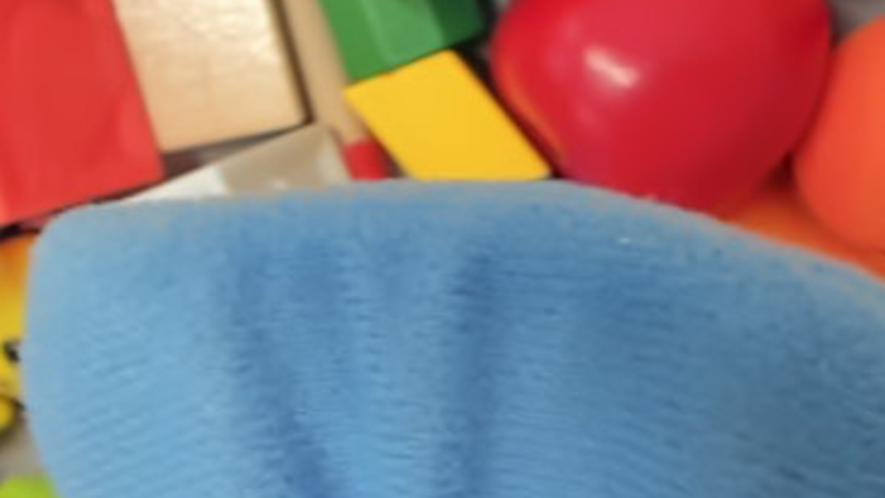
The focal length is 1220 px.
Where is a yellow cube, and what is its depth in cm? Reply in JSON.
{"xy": [436, 116], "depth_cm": 30.9}
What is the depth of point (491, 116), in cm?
30.8
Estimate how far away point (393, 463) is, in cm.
8.3
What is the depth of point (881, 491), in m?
0.079
